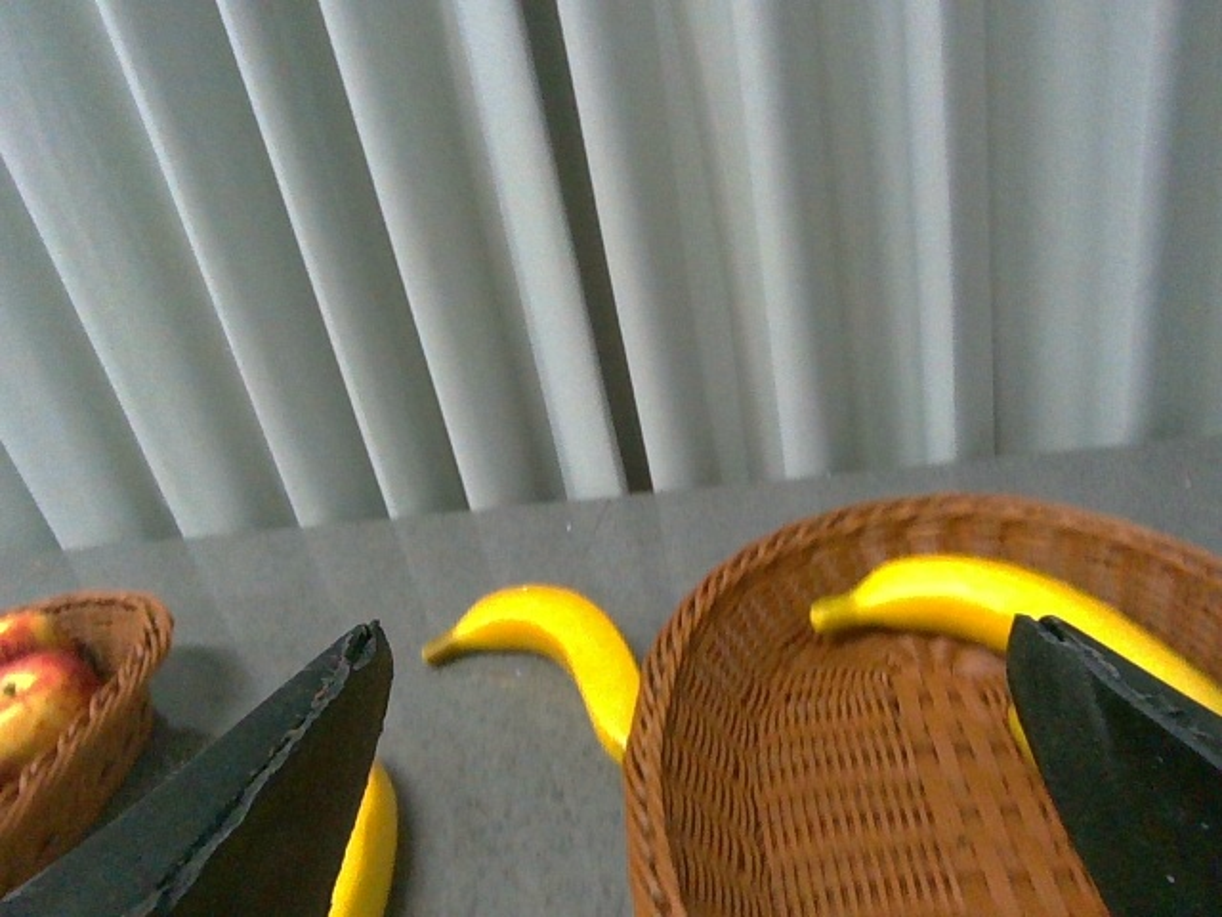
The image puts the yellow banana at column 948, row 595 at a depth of 37.5 cm.
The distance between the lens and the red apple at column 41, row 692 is 40.4 cm.
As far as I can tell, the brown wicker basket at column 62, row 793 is 36.8 cm from the camera.
